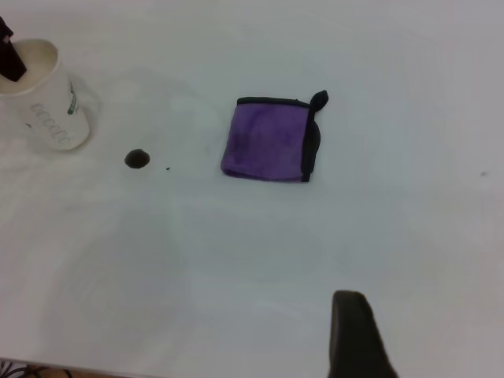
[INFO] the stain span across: 2.8 centimeters
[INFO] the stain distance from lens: 60.5 centimeters
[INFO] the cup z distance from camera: 53.8 centimeters
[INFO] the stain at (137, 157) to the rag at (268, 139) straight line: 16.6 centimeters
